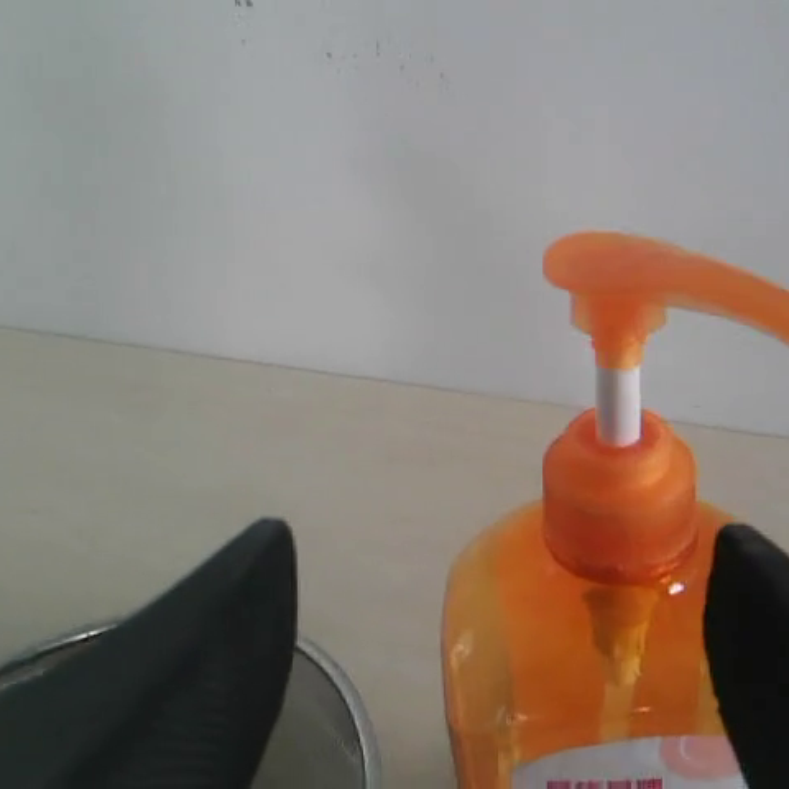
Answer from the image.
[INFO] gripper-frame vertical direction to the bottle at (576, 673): down
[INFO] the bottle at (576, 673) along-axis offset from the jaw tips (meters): 0.052
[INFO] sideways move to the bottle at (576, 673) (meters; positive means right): +0.016
